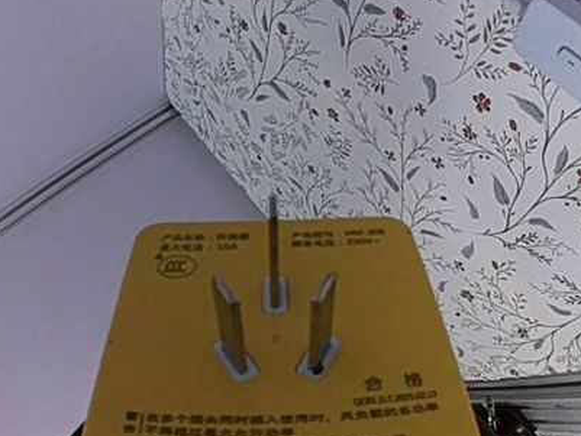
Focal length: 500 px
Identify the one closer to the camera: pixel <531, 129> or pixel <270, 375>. Pixel <270, 375>.
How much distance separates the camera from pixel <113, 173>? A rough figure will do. 0.91 metres.
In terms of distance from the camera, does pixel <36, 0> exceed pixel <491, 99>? Yes.
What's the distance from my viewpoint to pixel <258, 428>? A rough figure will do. 0.07 metres.
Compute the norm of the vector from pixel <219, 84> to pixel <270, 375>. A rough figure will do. 0.66 metres.
